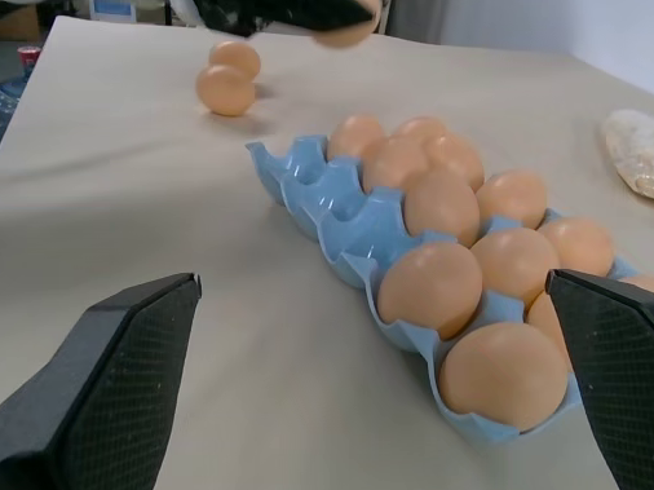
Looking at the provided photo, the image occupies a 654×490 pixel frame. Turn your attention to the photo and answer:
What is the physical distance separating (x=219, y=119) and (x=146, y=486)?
0.395m

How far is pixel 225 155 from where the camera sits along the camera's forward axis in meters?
0.384

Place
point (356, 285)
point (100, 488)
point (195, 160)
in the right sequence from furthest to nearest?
1. point (195, 160)
2. point (356, 285)
3. point (100, 488)

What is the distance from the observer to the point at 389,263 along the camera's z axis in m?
0.264

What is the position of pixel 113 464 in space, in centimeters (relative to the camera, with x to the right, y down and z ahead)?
(-2.8, 2.9, 6.7)

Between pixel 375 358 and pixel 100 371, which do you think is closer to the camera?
pixel 100 371

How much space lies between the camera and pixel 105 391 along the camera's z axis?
0.065 metres

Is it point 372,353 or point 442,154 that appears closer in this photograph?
point 372,353

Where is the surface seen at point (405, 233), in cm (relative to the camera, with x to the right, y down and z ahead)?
(4.2, -0.6, 27.3)

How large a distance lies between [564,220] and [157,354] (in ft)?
0.814

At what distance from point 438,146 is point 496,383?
0.611 feet

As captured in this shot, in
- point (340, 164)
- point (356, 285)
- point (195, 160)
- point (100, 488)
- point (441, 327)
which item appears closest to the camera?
point (100, 488)

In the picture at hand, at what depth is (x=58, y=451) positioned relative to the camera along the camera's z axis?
0.056 metres

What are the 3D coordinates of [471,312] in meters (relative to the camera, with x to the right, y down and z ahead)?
(0.063, 0.029, 0.221)

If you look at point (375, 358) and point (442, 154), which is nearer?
point (375, 358)

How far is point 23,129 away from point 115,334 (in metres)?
0.374

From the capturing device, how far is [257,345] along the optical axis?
0.758ft

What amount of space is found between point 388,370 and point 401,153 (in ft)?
0.454

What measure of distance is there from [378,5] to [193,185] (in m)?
0.161

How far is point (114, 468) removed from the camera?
67 mm

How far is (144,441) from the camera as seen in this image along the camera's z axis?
0.076 m

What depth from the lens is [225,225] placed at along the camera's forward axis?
0.307 m

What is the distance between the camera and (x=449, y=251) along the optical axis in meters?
0.225
